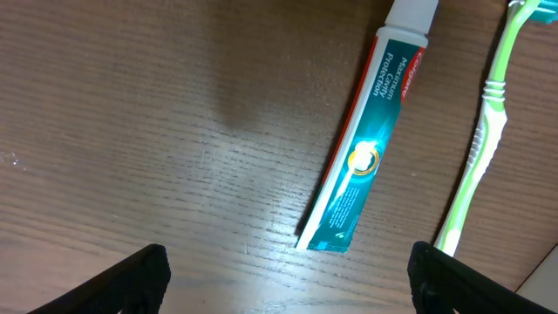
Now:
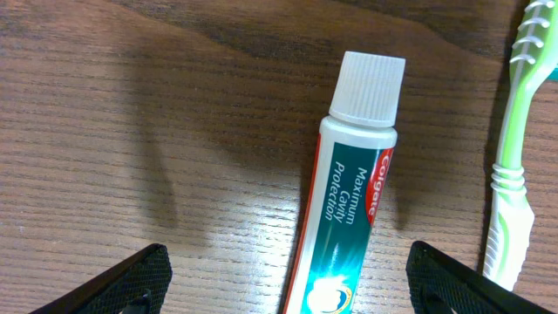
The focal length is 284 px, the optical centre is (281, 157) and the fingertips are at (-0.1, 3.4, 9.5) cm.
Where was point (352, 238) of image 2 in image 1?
[388, 112]
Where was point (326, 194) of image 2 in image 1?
[377, 76]
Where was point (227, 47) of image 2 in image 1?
out of view
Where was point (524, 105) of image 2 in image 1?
[512, 36]
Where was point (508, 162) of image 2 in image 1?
[496, 77]
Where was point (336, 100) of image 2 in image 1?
[392, 12]
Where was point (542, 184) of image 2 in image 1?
[516, 102]
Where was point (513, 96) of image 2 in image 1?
[506, 29]
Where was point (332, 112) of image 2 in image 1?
[388, 22]
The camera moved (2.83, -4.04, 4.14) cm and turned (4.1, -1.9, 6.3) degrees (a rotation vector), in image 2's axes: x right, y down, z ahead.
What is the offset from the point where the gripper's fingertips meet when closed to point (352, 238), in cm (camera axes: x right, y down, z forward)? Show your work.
In image 1: (388, 112)
Lens distortion: small
Corrected for the turn = (388, 112) rotated by (-4.1, 1.9, -6.3) degrees = (393, 120)
Disparity in y = 120 - 238 = -118 px
Pixels from centre = 120 - 157 = -37 px
Depth = (focal length × move down - pixels from centre × move ahead) / disparity = (284 × (-4.04) - (-37) × 4.14) / (-118) = (-1147.36 - (-153.18)) / (-118) = -994.18 / (-118) = 8.4 cm
Right of the camera = (x - centre x) × depth / focal length = (352 - 281) × 8.4 / 284 = 2.1 cm
Down from the camera = (y - centre y) × depth / focal length = (238 - 157) × 8.4 / 284 = 2.4 cm
Offset = (right, down, depth) - fingertips = (2.1, 2.4, 8.4) - (-0.1, 3.4, 9.5) = (2.2, -1.0, -1.1) cm
If I closed now, would that point be between the fingertips? maybe
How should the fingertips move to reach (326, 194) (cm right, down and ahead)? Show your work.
In image 1: (377, 76)
Lens distortion: small
Corrected for the turn = (377, 76) rotated by (-4.1, 1.9, -6.3) degrees = (377, 86)
Disparity in y = 86 - 194 = -108 px
Pixels from centre = 86 - 157 = -71 px
Depth = (focal length × move down - pixels from centre × move ahead) / disparity = (284 × (-4.04) - (-71) × 4.14) / (-108) = (-1147.36 - (-293.94)) / (-108) = -853.42 / (-108) = 7.9 cm
Right of the camera = (x - centre x) × depth / focal length = (326 - 281) × 7.9 / 284 = 1.3 cm
Down from the camera = (y - centre y) × depth / focal length = (194 - 157) × 7.9 / 284 = 1.0 cm
Offset = (right, down, depth) - fingertips = (1.3, 1.0, 7.9) - (-0.1, 3.4, 9.5) = (1.4, -2.4, -1.6) cm
If I closed now, would that point be between the fingertips? no
